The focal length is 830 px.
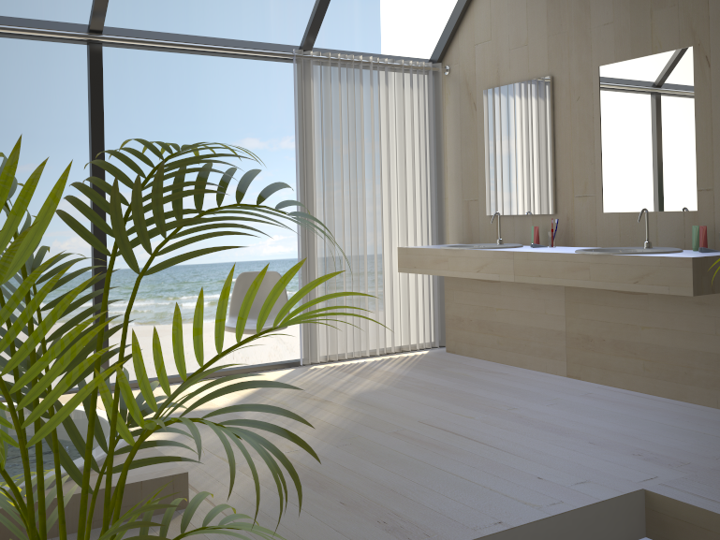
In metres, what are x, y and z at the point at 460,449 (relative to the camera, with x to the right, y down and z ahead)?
(0.42, 0.76, 3.56)

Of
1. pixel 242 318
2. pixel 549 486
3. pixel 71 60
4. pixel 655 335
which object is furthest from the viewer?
pixel 71 60

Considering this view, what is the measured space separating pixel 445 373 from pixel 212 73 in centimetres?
1148

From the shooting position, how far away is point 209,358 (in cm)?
1564

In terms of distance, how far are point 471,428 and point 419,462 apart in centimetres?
58

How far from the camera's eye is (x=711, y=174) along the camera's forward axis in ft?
13.7

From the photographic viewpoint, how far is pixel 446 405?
4362mm

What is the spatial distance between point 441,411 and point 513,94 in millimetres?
2266

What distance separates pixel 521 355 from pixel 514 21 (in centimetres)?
218

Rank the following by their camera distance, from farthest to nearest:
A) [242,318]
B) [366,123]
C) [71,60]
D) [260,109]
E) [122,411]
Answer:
[260,109] > [71,60] > [366,123] > [122,411] > [242,318]

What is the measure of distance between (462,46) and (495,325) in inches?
78.9

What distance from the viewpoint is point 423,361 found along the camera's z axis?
18.6 feet

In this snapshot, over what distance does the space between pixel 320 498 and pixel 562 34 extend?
3312 mm

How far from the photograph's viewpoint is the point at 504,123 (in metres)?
5.48

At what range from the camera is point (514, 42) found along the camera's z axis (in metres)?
5.37

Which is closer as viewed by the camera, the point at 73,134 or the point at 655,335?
the point at 655,335

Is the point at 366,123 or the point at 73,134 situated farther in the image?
the point at 73,134

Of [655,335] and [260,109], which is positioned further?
[260,109]

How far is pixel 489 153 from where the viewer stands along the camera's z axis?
5.63 meters

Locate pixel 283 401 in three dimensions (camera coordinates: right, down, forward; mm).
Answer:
(-416, 710, 4599)

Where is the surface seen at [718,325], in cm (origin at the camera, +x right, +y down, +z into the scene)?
(177, 27, 405)

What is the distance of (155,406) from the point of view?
4.43 ft

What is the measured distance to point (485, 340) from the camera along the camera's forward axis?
562 cm
